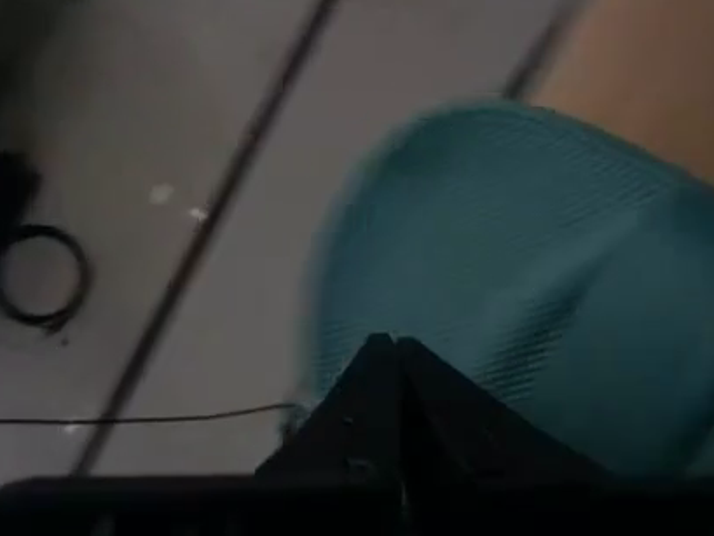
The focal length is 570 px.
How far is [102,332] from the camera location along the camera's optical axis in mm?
1618

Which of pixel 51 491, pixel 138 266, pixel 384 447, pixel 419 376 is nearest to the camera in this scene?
pixel 51 491

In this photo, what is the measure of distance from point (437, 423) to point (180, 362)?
1.487 m

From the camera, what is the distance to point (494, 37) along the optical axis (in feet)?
4.069

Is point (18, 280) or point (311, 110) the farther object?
point (18, 280)

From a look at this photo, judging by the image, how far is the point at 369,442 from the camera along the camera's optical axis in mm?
65

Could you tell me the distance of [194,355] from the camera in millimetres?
1449

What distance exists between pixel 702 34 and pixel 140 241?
5.182ft

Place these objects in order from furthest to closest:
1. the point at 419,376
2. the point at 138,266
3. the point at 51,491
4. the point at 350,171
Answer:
the point at 138,266 > the point at 350,171 > the point at 419,376 > the point at 51,491

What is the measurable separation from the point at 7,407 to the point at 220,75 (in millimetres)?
1232

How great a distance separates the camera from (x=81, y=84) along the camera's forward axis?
190.6 cm

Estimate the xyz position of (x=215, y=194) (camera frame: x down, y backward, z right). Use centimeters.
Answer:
(-19.8, -152.4, -38.5)

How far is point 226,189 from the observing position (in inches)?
59.41

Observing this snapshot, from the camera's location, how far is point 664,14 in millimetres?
255

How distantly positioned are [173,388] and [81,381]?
0.363 metres

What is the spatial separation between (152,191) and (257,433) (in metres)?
0.783

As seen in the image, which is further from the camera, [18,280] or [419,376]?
[18,280]

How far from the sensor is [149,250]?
1599mm

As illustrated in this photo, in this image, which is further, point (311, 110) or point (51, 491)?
point (311, 110)

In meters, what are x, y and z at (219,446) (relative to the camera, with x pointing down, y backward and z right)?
(0.435, -1.364, -0.338)

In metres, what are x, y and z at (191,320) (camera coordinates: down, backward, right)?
(0.139, -1.478, -0.438)

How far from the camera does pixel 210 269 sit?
1.484 m

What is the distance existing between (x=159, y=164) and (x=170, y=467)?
851mm
